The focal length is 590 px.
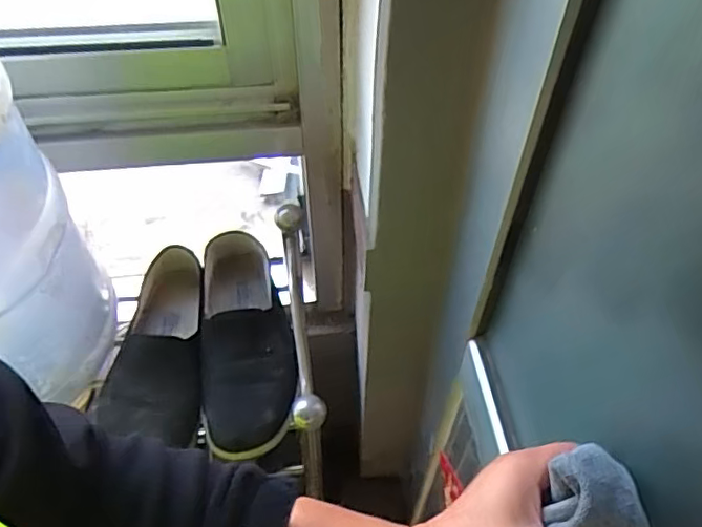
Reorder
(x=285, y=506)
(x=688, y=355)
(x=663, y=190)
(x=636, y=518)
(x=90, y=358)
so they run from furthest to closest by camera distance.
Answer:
(x=90, y=358)
(x=688, y=355)
(x=663, y=190)
(x=285, y=506)
(x=636, y=518)

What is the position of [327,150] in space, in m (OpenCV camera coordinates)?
(-0.026, -0.129, 0.674)

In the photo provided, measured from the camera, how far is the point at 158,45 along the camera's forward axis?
59.1 cm

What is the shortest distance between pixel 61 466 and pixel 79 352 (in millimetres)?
353

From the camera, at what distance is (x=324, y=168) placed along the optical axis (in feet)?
2.309

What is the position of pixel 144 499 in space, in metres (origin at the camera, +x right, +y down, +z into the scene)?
(-0.101, 0.115, 0.293)

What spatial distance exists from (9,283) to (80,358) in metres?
0.137

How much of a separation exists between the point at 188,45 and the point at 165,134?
0.101 meters

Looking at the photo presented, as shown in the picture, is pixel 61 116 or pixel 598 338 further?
pixel 61 116

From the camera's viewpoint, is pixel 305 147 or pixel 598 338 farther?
pixel 305 147

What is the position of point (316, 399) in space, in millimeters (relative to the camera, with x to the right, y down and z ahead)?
(-33, 131, 572)

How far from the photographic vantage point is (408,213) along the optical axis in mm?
609

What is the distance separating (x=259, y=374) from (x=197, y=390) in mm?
66

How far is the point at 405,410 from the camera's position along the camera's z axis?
0.760 metres

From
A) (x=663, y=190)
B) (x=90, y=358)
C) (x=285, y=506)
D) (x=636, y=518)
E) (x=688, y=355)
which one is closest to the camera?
(x=636, y=518)

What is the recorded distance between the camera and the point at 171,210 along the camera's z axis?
3.909ft

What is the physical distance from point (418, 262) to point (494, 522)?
35.8 centimetres

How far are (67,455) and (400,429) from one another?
0.549 m

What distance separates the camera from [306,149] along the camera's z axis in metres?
0.678

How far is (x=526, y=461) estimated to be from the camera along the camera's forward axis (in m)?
0.316

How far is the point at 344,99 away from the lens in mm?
623

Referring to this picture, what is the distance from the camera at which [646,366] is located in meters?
0.511

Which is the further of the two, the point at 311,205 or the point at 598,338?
the point at 311,205
